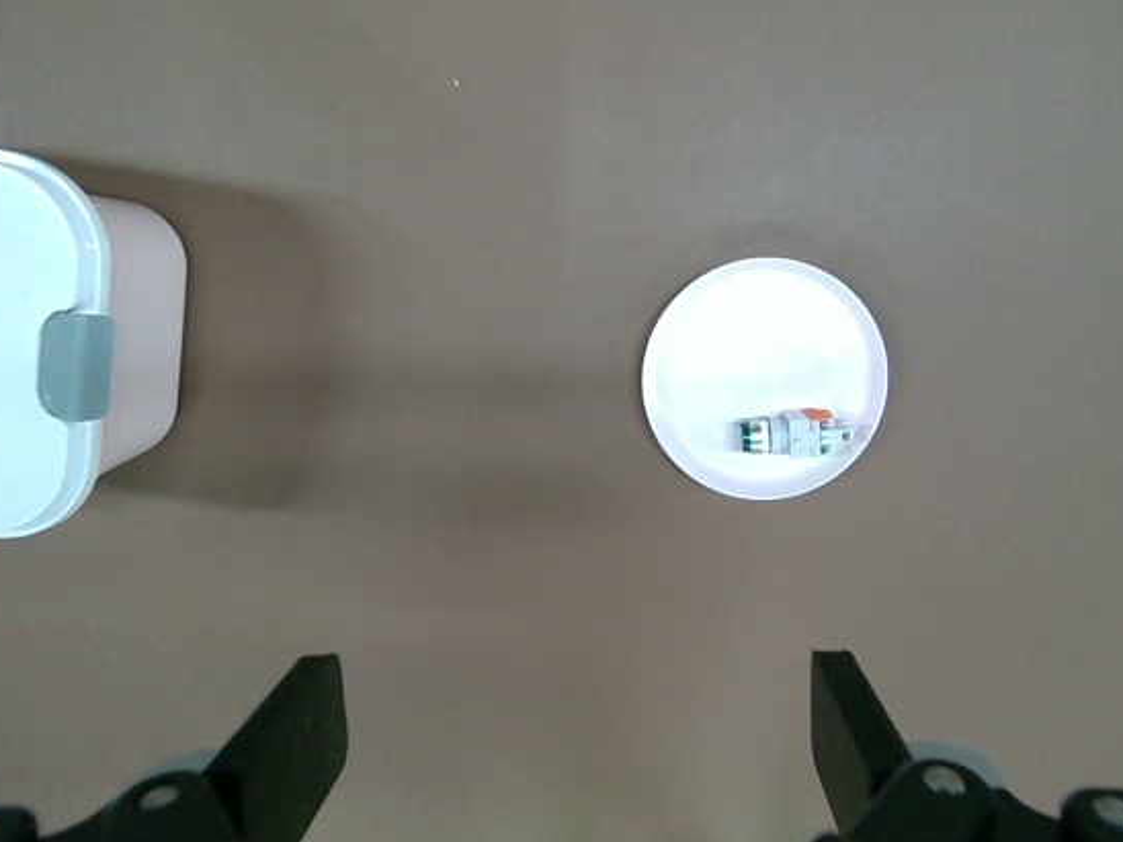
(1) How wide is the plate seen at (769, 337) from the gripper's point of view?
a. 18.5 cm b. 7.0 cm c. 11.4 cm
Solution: a
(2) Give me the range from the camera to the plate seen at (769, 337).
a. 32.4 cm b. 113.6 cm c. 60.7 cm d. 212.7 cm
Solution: c
